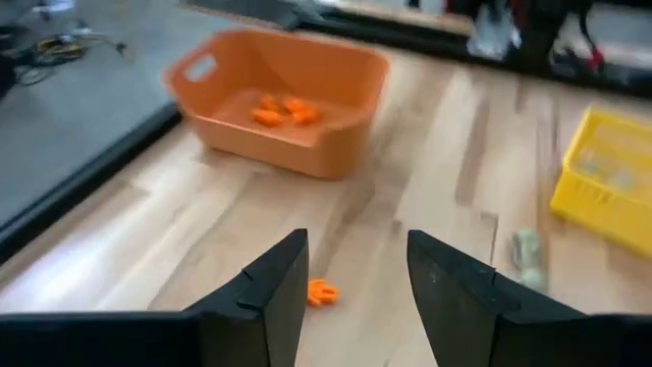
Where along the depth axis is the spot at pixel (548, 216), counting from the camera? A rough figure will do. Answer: Roughly 30 centimetres.
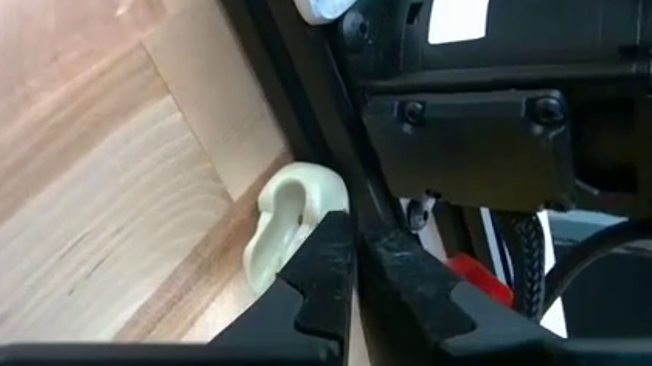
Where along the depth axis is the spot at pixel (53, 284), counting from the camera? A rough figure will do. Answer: Roughly 8 centimetres.
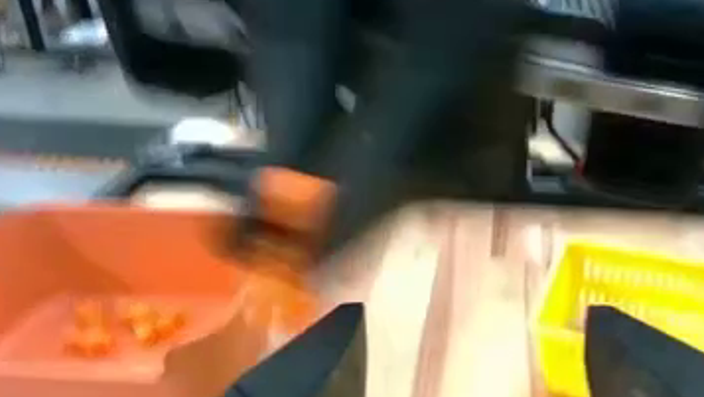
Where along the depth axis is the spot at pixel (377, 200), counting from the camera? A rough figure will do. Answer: Roughly 13 centimetres.
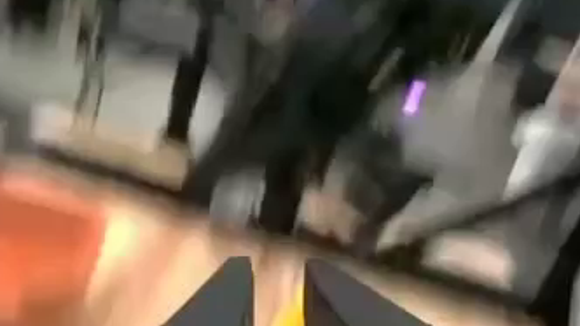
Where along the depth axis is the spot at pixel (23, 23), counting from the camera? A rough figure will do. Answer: Roughly 417 centimetres.
